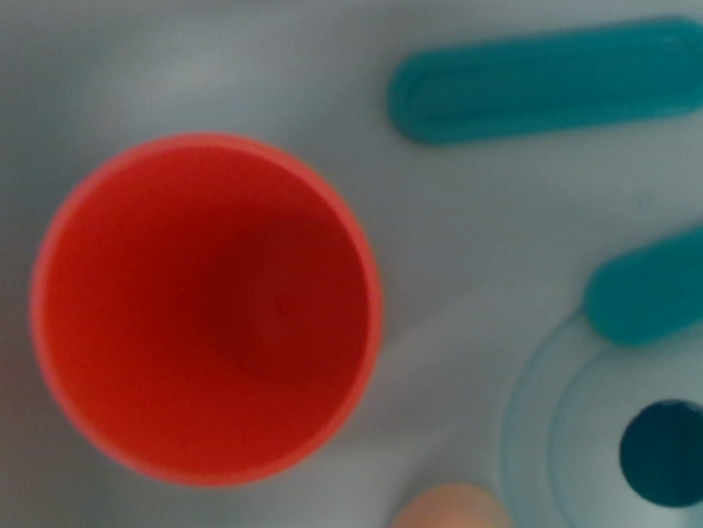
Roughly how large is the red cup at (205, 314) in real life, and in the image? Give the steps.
Physical size ≈ 4.1 cm
Endpoints: (205, 135), (205, 484)
Size in pixels = 484 - 135 = 349 px
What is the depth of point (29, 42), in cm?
14.9
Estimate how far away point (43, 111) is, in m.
0.160
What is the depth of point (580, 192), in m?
0.178
